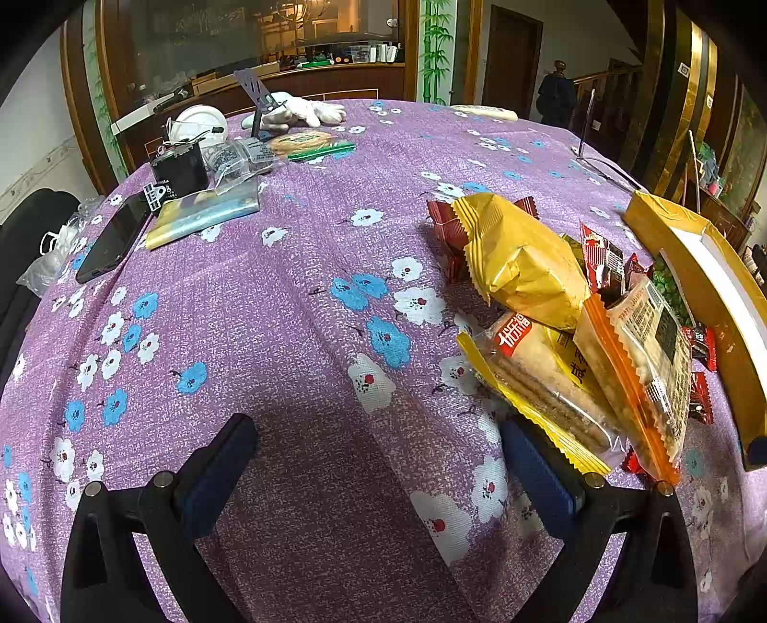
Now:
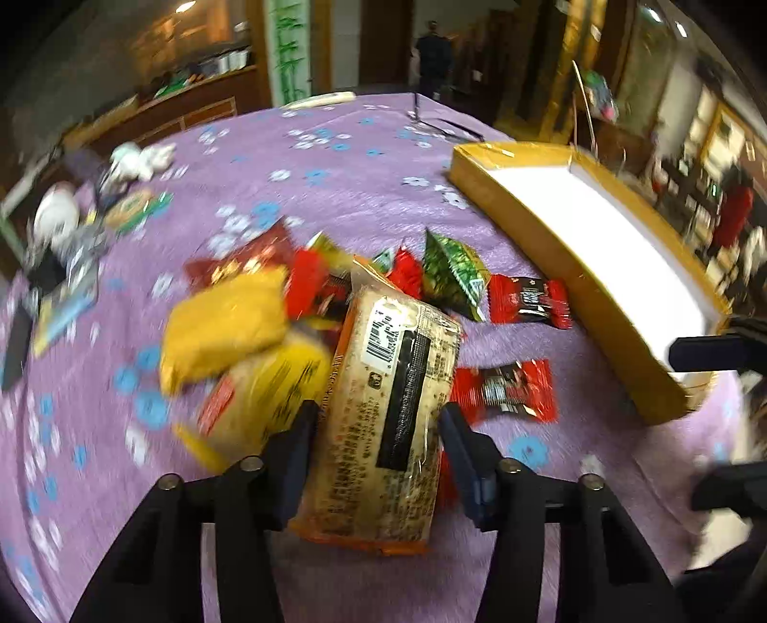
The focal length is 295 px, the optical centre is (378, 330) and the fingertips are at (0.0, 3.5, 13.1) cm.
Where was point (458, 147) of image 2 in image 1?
[637, 194]
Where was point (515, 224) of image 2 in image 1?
[682, 274]
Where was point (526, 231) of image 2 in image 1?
[691, 282]
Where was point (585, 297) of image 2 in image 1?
[729, 347]
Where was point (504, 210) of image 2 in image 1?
[675, 260]
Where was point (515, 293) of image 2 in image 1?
[688, 329]
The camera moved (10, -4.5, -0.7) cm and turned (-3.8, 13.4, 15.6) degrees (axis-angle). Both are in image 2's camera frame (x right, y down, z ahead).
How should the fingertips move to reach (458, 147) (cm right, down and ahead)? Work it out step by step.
Match in image 1: (637, 194)
Lens distortion: too large to triangulate
Depth ≈ 25.2 cm
Right of the camera ≈ 8.1 cm
Down from the camera ≈ -18.7 cm
From the fingertips = (right, down, depth) − fingertips = (8.1, -18.7, 25.2) − (0.0, 3.5, 13.1) = (8.1, -22.2, 12.1) cm
Is that point where the fingertips would close? no
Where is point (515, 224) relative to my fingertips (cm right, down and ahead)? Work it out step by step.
Match in image 1: (682, 274)
Lens distortion: too large to triangulate
Depth ≈ 21.4 cm
Right of the camera ≈ 11.3 cm
Down from the camera ≈ -8.8 cm
From the fingertips = (right, down, depth) − fingertips = (11.3, -8.8, 21.4) − (0.0, 3.5, 13.1) = (11.3, -12.3, 8.3) cm
Is that point where the fingertips would close? no
